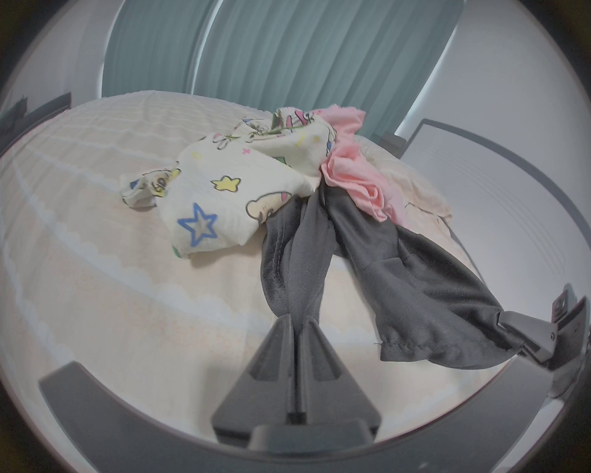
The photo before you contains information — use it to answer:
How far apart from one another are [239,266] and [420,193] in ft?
2.191

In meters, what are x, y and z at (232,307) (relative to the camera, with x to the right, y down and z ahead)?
(-0.042, 0.048, 0.098)

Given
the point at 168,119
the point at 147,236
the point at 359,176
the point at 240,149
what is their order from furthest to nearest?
the point at 168,119, the point at 359,176, the point at 240,149, the point at 147,236

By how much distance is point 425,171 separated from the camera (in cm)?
69.2

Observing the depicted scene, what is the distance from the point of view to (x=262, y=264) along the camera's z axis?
119 mm

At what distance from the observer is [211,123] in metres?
0.331

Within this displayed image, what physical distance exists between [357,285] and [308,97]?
142.6cm

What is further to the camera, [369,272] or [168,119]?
[168,119]

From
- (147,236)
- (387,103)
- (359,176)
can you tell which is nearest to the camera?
(147,236)

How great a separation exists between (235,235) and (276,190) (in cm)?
4.8

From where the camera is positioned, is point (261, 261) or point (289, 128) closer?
point (261, 261)

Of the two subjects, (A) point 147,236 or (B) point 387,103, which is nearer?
(A) point 147,236

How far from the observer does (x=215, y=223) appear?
0.303ft

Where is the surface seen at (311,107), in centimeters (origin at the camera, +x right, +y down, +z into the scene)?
(12.9, -103.4, 106.7)

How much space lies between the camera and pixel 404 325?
98 millimetres

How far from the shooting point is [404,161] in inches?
34.85

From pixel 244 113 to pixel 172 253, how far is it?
695 millimetres

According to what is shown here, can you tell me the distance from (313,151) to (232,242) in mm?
128

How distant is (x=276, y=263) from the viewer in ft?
0.389

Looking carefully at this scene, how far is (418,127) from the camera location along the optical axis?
786 mm

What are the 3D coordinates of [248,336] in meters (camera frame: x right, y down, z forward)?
(-0.030, 0.064, 0.089)

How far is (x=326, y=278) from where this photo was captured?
144 mm

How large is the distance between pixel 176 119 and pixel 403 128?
151.3cm
